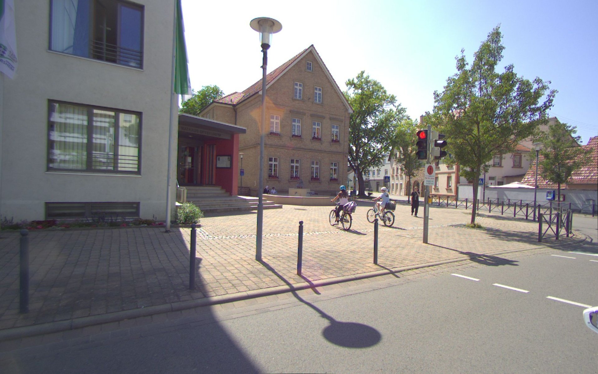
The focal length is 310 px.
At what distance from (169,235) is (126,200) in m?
3.16

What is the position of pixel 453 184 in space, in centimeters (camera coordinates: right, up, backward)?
(2164, 64, -4366)

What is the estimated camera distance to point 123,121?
9.98 m

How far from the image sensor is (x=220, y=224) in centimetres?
967

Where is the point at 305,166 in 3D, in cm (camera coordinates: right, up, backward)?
(44, 230, -3269)

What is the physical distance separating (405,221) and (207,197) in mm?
9118

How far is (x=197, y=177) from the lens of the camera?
19760 millimetres

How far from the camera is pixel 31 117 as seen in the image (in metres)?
8.40

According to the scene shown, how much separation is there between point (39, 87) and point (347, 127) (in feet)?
114

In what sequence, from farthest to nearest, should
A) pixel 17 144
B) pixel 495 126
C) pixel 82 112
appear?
pixel 495 126
pixel 82 112
pixel 17 144

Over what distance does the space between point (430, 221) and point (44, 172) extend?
14.5 meters

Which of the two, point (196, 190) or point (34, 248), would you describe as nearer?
point (34, 248)

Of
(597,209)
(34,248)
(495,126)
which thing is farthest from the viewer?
(597,209)

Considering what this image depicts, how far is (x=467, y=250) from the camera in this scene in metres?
7.72

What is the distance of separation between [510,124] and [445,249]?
600 centimetres

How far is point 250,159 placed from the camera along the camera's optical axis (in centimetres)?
3122

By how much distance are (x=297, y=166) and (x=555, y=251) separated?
25488 mm

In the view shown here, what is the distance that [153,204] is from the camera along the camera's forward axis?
10.1 metres

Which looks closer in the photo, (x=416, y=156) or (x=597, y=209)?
(x=416, y=156)

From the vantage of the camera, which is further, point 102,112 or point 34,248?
point 102,112

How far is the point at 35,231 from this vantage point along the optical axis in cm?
725

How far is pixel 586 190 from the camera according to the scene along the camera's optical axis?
27029 millimetres

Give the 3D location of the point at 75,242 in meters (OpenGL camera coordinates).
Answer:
(-4.74, -1.06, -6.44)
